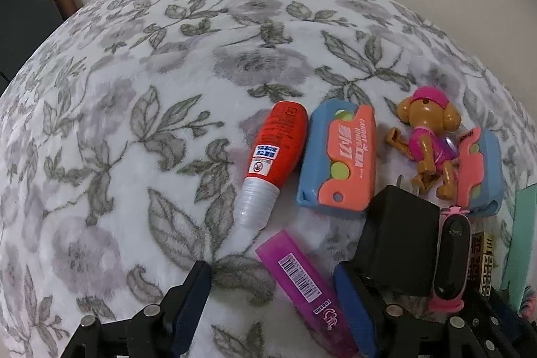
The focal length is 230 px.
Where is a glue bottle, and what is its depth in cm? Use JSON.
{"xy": [279, 145], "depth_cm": 11.6}
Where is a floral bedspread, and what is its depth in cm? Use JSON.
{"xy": [122, 134], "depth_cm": 13.9}
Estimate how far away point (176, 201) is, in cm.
12.8
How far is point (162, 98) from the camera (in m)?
0.147
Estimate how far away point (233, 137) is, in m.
0.139
